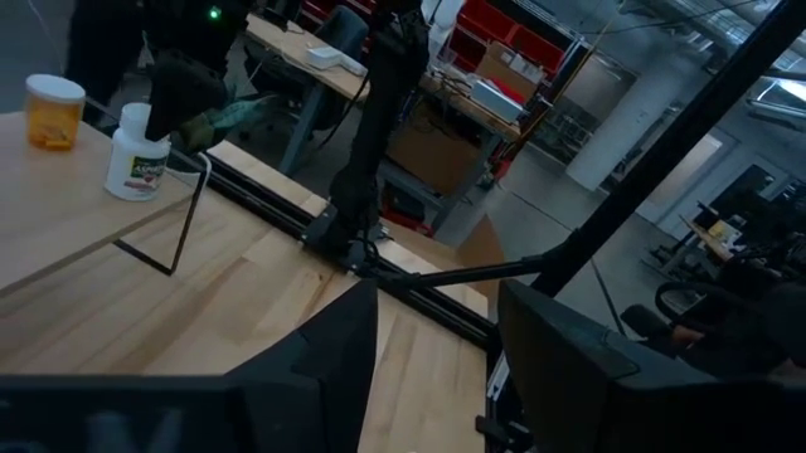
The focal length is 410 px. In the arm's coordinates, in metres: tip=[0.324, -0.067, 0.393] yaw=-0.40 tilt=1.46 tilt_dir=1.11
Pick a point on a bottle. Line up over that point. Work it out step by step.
Bottle: pixel (136, 159)
Where the gripper would land: below the picture
Gap right in the picture: about -0.215 m
Gap up in the picture: about 0.309 m
Picture right, in the arm's axes = (cos(yaw), sin(yaw)) = (cos(-0.40), sin(-0.40)) = (0.921, -0.389)
Picture up, in the arm's axes = (-sin(yaw), cos(yaw)) = (0.389, 0.921)
Move = gap right * picture right + gap up * picture up = -0.215 * (0.921, -0.389) + 0.309 * (0.389, 0.921) = (-0.078, 0.368) m
Goal = tip + move = (0.324, -0.067) + (-0.078, 0.368) = (0.246, 0.301) m
Length of the move = sqrt((-0.078)^2 + 0.368^2) = 0.376 m
Lined up before moving (within 0.02 m)? 0.376 >= 0.02, so no
